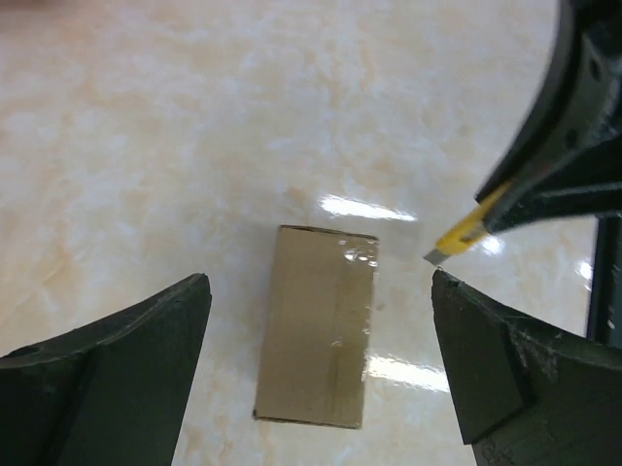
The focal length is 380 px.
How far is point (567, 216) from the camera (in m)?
0.198
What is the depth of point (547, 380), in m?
0.072
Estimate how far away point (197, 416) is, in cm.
29.7
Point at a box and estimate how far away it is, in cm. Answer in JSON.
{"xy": [312, 369], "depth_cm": 21.3}
